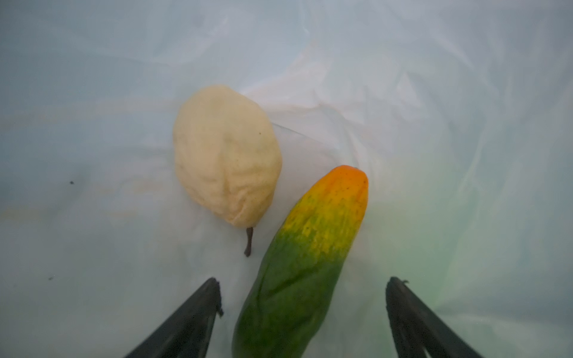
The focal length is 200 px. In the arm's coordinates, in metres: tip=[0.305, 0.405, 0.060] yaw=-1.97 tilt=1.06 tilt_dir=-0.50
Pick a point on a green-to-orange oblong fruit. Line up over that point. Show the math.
Green-to-orange oblong fruit: pixel (309, 263)
Spot straight below the gripper: (298, 287)
Error right in the picture ~ 0.006 m
Error up in the picture ~ 0.010 m
Picture right, in the arm's axes = (cos(yaw), sin(yaw)) = (cos(-1.97), sin(-1.97)) = (-0.389, -0.921)
Picture up, in the arm's axes = (-sin(yaw), cos(yaw)) = (0.921, -0.389)
Move = error right * picture right + error up * picture up = 0.006 * (-0.389, -0.921) + 0.010 * (0.921, -0.389) = (0.007, -0.009) m
Target = tip + move = (0.305, 0.405) + (0.007, -0.009) = (0.312, 0.396) m
Length of the move = sqrt(0.007**2 + (-0.009)**2) = 0.011 m
Lined up before moving (within 0.02 m)? 0.011 < 0.02, so yes
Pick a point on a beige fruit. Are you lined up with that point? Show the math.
Beige fruit: pixel (226, 155)
Spot straight below the gripper: (298, 287)
Error right in the picture ~ -0.044 m
Error up in the picture ~ 0.060 m
Picture right, in the arm's axes = (cos(yaw), sin(yaw)) = (cos(-1.97), sin(-1.97)) = (-0.389, -0.921)
Picture up, in the arm's axes = (-sin(yaw), cos(yaw)) = (0.921, -0.389)
Move = error right * picture right + error up * picture up = -0.044 * (-0.389, -0.921) + 0.060 * (0.921, -0.389) = (0.072, 0.017) m
Target = tip + move = (0.305, 0.405) + (0.072, 0.017) = (0.377, 0.422) m
Length of the move = sqrt(0.072**2 + 0.017**2) = 0.074 m
Lined up (within 0.02 m)? 0.074 >= 0.02, so no
